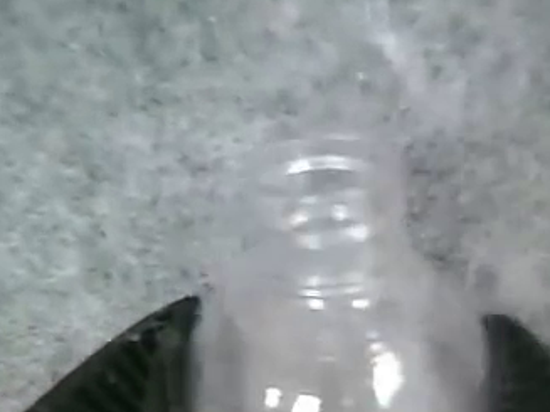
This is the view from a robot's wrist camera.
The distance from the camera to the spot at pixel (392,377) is 5 inches.
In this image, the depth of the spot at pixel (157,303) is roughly 5 inches.
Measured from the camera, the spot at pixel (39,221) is 5 inches away.
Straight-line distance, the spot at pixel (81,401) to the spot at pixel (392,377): 2 inches.
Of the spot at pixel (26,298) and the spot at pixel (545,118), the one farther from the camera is the spot at pixel (26,298).
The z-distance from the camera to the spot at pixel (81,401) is 4 inches.
